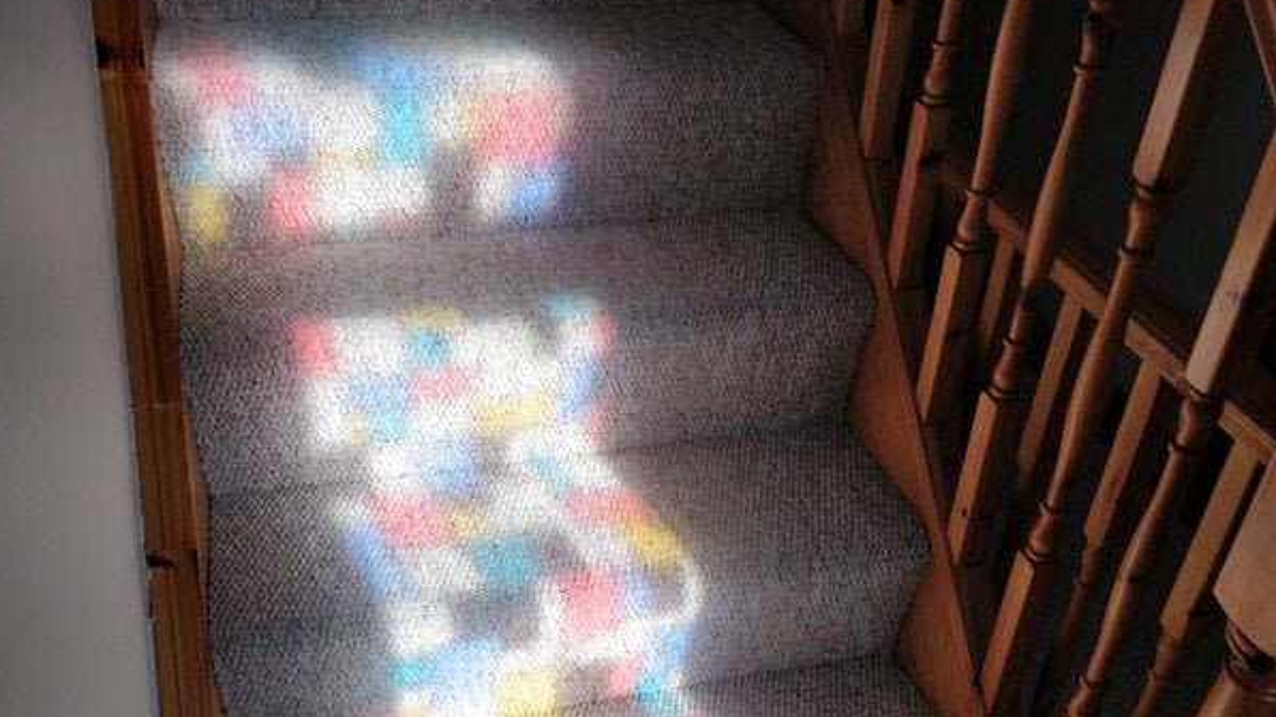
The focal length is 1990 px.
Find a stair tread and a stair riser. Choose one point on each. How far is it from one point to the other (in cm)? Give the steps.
Stair tread: pixel (551, 585), depth ~ 221.9 cm
Stair riser: pixel (476, 127), depth ~ 237.2 cm
Difference across the image ~ 54.5 cm
Depth difference = 237.2 - 221.9 = 15.3 cm
Straight-line distance = sqrt(difference across the image**2 + depth difference**2) = sqrt(54.5**2 + 15.3**2) = 56.6 cm
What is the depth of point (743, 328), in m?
2.362
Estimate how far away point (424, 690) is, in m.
2.226
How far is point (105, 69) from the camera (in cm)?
189.2
